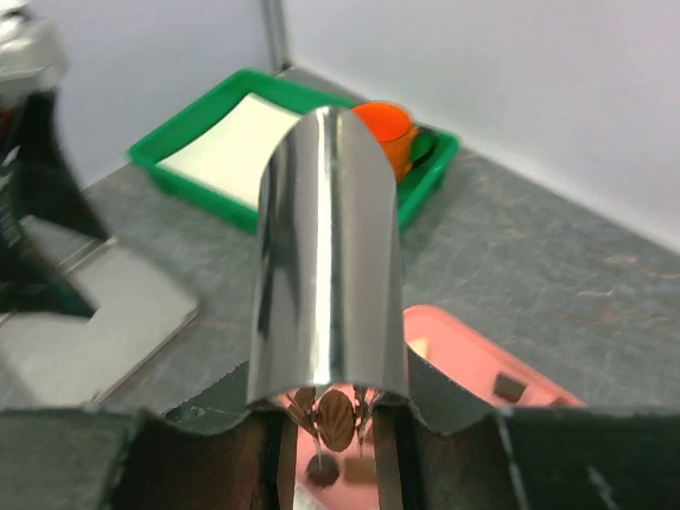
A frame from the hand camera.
Between the surface at x=329, y=352 and the surface at x=408, y=233, the distance is 20.2 in.
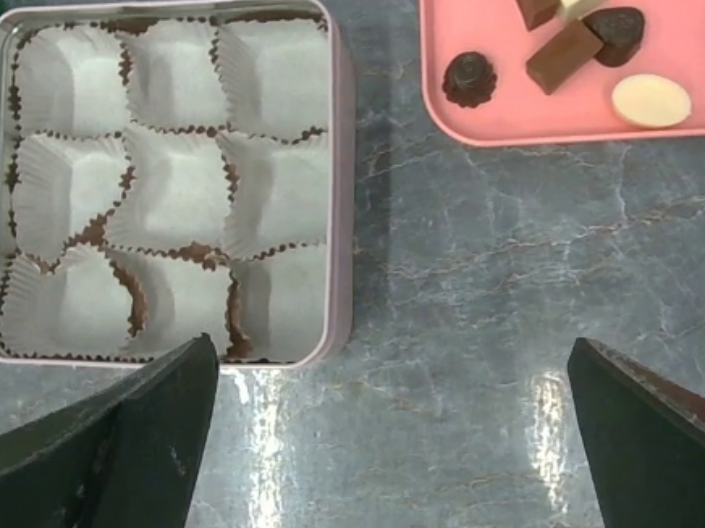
Between the surface at x=419, y=268 and the surface at x=524, y=144, the distance is 3.4 in.
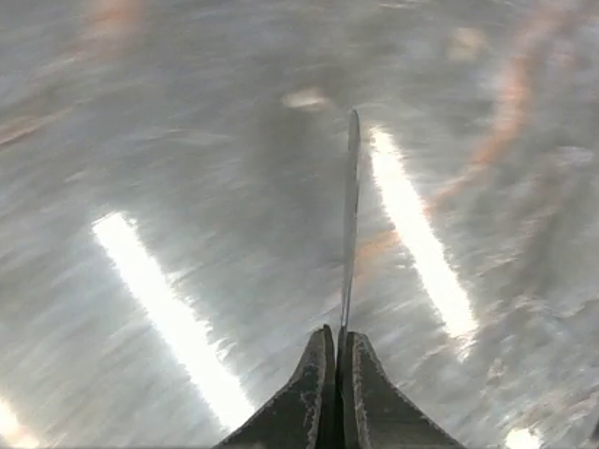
Between the surface at x=502, y=419 and the surface at x=437, y=413, the distance is 0.9 in.
